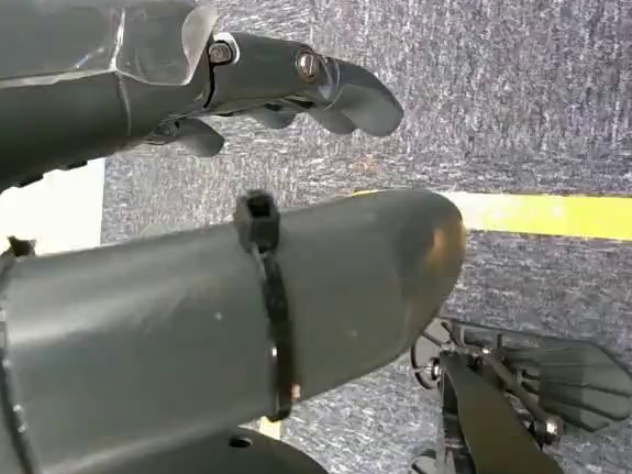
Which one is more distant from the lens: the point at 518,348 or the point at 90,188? The point at 90,188.
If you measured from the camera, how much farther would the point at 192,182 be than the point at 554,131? Roughly 14.5 inches.
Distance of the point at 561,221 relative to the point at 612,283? Roughly 3.2 inches.
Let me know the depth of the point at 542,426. Roughly 13.2 inches.
